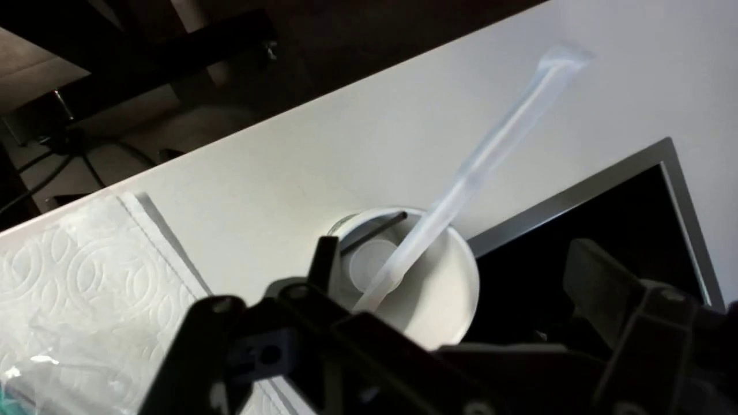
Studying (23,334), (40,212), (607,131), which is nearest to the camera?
(23,334)

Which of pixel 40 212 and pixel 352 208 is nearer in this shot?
pixel 352 208

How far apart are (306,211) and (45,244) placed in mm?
177

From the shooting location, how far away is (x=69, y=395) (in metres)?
0.298

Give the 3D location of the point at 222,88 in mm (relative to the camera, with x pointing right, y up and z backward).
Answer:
(-392, 316, -1106)

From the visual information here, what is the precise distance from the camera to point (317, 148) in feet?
1.064

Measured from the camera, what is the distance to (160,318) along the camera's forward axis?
308 millimetres

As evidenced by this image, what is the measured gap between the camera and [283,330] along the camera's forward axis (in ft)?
0.361

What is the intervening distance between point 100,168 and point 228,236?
0.961 metres

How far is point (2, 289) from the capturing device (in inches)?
11.18

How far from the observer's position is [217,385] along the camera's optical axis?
0.083m

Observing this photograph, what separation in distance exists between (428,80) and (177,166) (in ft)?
0.659

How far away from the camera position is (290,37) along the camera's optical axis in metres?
1.129

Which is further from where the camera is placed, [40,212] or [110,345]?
[40,212]

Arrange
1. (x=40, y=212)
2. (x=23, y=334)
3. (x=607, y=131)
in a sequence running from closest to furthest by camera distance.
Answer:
1. (x=23, y=334)
2. (x=607, y=131)
3. (x=40, y=212)

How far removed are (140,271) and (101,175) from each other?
94.0cm

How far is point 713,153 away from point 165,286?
0.493 meters

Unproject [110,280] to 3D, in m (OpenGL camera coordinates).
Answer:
(-0.184, -0.050, -0.299)

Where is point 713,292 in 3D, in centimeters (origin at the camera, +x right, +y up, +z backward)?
(33.4, -8.2, -41.4)

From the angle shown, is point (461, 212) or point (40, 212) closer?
point (461, 212)

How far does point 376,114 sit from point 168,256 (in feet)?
0.614

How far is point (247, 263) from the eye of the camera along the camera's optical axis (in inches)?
12.56

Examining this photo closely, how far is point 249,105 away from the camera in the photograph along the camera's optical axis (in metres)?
1.126
